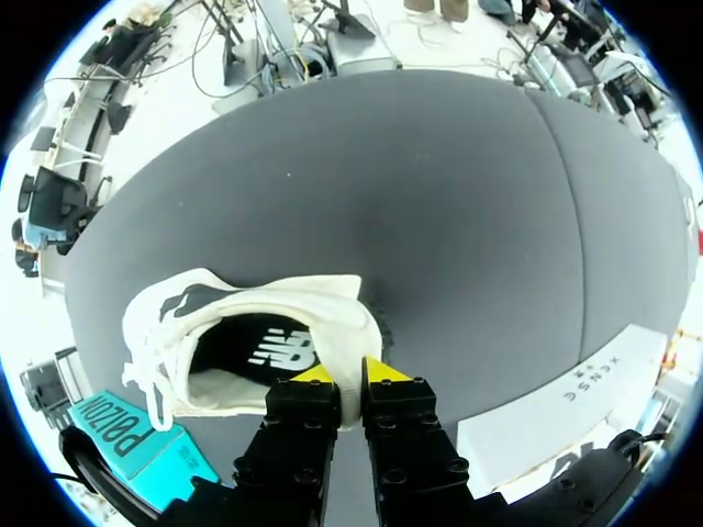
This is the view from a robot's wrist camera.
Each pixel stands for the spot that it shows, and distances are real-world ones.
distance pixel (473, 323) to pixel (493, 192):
12 cm
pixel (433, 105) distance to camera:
18 cm
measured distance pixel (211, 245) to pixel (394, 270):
18 cm
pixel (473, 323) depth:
19 cm
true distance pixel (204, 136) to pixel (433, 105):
26 cm
